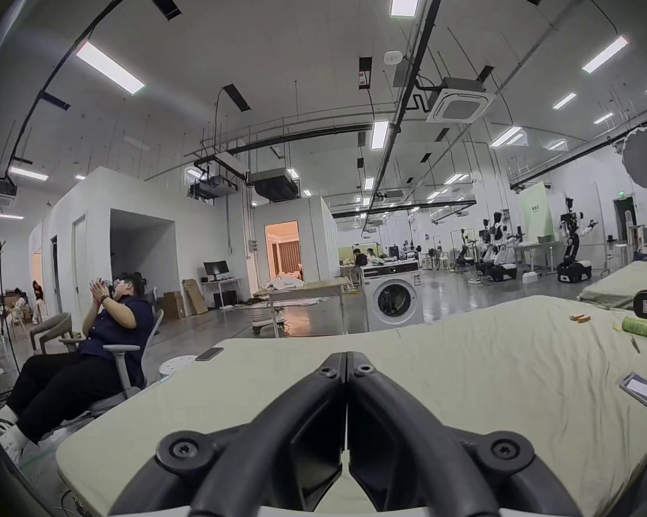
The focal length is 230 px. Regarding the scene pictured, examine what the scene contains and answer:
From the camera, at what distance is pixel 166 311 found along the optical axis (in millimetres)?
4744

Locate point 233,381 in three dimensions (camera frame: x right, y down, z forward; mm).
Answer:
(-331, 442, 727)

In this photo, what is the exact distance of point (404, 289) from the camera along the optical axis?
90.84 inches

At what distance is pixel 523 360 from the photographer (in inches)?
19.55

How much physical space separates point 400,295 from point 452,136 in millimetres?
8040

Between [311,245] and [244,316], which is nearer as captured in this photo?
[244,316]

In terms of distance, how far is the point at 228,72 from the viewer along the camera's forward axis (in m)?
3.820

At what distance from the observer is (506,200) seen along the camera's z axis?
573.3 centimetres

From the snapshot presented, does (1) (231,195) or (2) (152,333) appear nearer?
(2) (152,333)

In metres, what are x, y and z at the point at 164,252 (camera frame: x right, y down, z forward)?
(-4.013, -0.122, 4.981)

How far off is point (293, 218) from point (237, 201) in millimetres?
1892

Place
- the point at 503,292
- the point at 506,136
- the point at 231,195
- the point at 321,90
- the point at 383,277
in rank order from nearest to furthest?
1. the point at 383,277
2. the point at 503,292
3. the point at 506,136
4. the point at 321,90
5. the point at 231,195

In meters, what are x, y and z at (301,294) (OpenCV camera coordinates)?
(-0.226, 0.361, 2.307)

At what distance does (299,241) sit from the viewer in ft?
24.466

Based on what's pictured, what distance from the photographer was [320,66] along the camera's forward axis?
13.528 ft

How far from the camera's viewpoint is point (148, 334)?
118.7cm

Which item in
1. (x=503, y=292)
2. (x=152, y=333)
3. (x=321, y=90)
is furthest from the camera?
(x=321, y=90)

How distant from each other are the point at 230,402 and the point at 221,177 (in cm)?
640.5

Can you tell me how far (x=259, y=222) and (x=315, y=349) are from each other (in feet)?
23.177

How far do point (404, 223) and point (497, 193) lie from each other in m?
3.666

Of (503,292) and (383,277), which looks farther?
(503,292)

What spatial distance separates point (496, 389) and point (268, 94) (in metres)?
6.686

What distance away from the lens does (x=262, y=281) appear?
7.549 metres
